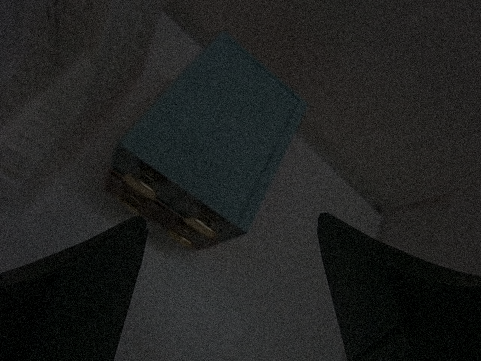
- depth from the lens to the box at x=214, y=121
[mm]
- ~350 mm.
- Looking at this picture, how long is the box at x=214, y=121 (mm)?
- ~263 mm.
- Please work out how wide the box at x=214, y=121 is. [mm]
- ~160 mm.
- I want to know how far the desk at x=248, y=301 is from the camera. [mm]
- ~452 mm.
